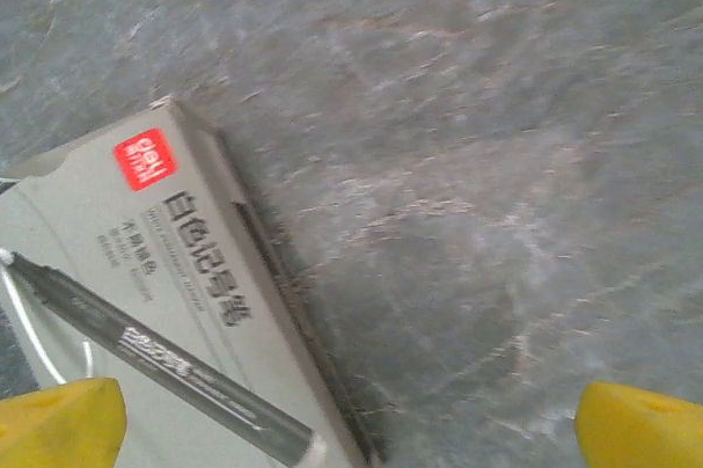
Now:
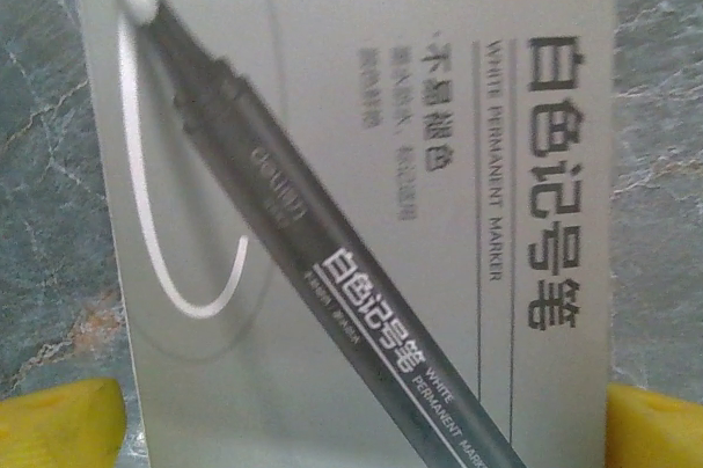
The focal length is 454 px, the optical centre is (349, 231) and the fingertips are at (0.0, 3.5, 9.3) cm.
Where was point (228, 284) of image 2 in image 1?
[88, 368]
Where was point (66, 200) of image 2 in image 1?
[12, 344]
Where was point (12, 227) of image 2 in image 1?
out of view
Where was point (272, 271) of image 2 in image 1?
[104, 352]
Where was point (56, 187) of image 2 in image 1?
[5, 336]
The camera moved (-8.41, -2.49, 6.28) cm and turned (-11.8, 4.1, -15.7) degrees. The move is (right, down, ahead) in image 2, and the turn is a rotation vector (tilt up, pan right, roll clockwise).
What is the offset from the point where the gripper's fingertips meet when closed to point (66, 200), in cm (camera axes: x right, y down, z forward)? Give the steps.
Match in image 1: (12, 344)
Lens distortion: small
With the camera's turn undone = (12, 344) rotated by (11.8, -4.1, 15.7) degrees = (-44, 149)
Parallax in x = -44 - 66 = -110 px
Pixels from centre = -44 - 349 = -393 px
Depth = (focal length * move right - pixels from centre * move ahead) / parallax = (454 * (-8.41) - (-393) * 6.28) / (-110) = (-3818.14 - (-2468.04)) / (-110) = -1350.1 / (-110) = 12.3 cm
Right of the camera = (x - centre x) * depth / focal length = (66 - 349) * 12.3 / 454 = -7.7 cm
Down from the camera = (y - centre y) * depth / focal length = (200 - 231) * 12.3 / 454 = -0.8 cm
Offset = (right, down, depth) - fingertips = (-7.7, -0.8, 12.3) - (0.0, 3.5, 9.3) = (-7.7, -4.3, 3.0) cm
Would closing now pinch that exact spot? no
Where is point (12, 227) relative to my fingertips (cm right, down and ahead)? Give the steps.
Match in image 1: out of view, so can't triangulate
Depth ≈ 11.8 cm
Right of the camera = (x - centre x) * depth / focal length = (12 - 349) * 11.8 / 454 = -8.8 cm
Down from the camera = (y - centre y) * depth / focal length = (227 - 231) * 11.8 / 454 = -0.1 cm
Offset = (right, down, depth) - fingertips = (-8.8, -0.1, 11.8) - (0.0, 3.5, 9.3) = (-8.8, -3.6, 2.5) cm
Would closing now pinch that exact spot? no
